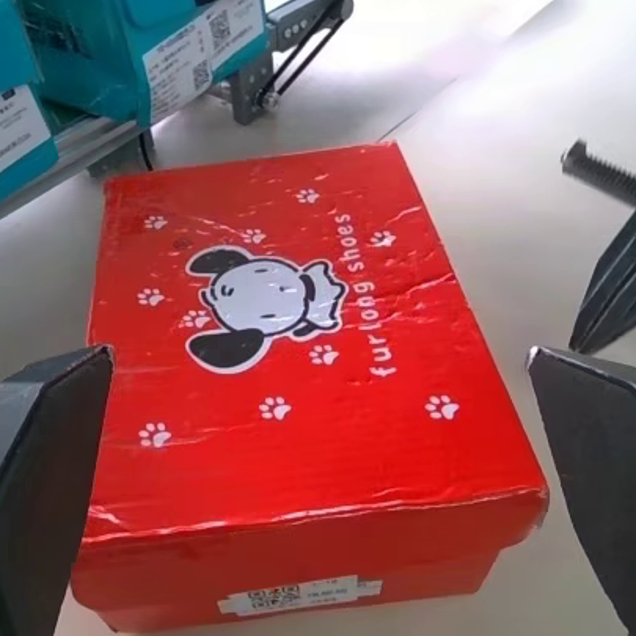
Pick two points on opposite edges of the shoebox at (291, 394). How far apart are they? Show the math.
Actual size ≈ 21.3 cm
Endpoints: (263, 158), (318, 607)
Size in pixels = √((318 − 263)² + (607 − 158)²) = 452 px
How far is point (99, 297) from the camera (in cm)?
26.1
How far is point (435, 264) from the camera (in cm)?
26.2
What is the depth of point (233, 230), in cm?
28.7
